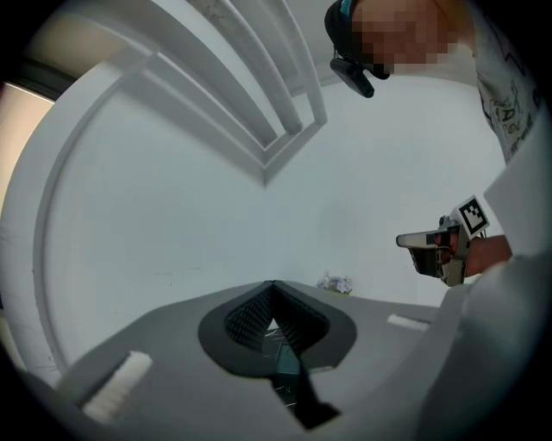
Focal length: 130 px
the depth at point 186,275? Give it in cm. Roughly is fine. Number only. 37
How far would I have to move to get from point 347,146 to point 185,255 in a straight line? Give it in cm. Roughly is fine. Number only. 100
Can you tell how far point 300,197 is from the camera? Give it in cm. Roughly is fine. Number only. 78
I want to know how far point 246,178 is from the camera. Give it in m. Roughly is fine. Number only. 0.76
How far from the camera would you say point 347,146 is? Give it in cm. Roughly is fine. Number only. 69
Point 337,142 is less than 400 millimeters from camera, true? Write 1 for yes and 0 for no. 0
